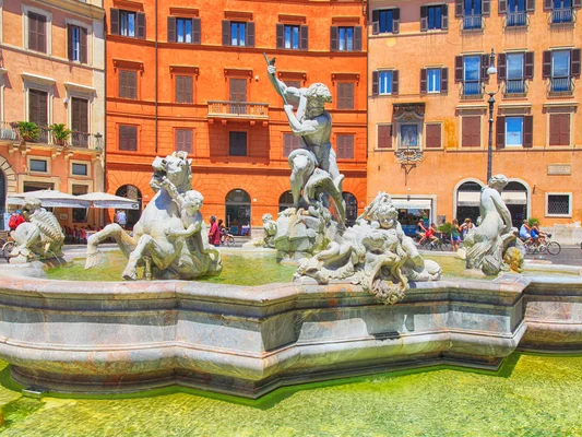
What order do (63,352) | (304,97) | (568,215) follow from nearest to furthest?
1. (63,352)
2. (304,97)
3. (568,215)

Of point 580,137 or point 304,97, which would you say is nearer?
point 304,97

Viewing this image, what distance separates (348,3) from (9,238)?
959 inches

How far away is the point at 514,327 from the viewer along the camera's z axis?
4547 mm

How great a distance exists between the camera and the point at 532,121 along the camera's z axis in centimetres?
3011

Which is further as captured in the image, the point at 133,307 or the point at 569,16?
the point at 569,16

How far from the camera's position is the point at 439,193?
31280mm

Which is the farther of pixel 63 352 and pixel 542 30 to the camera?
pixel 542 30

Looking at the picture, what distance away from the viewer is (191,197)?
15.7 feet

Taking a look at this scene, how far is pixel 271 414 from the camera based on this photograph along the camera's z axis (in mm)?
3626

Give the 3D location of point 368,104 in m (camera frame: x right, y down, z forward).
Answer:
(4.86, -7.14, 32.53)

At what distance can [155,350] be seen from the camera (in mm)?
3853

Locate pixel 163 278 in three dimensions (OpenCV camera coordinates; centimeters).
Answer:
(-116, 54, 476)

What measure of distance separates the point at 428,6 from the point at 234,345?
32.1 meters

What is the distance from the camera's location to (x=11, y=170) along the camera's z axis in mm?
26174

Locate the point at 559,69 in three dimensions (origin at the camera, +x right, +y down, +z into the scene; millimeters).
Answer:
(15471, -8583, 29712)

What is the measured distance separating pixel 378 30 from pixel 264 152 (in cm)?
1035

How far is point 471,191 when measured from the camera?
3079 centimetres

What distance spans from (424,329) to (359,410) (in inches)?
44.8

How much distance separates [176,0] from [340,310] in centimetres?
3160

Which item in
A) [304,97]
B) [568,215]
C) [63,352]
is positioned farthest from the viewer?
[568,215]

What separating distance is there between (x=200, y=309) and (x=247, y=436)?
98 cm

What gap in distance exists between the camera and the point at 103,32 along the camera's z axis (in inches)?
1192
